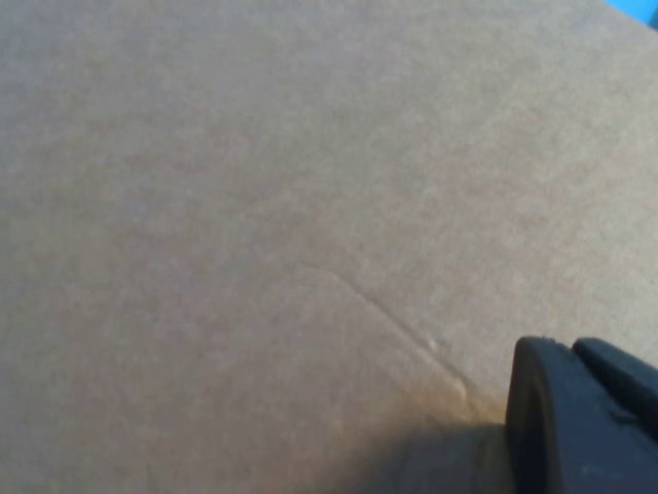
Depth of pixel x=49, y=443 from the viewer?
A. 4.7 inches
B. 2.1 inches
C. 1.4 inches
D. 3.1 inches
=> A
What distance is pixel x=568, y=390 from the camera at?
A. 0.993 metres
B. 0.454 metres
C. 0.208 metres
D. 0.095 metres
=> D
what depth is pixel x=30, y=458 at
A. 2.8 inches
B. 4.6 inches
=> B
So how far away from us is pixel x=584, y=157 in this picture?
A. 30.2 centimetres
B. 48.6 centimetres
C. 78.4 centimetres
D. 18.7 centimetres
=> D
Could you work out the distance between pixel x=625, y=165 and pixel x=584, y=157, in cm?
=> 1.2 centimetres.
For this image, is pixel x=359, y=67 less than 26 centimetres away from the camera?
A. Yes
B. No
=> A
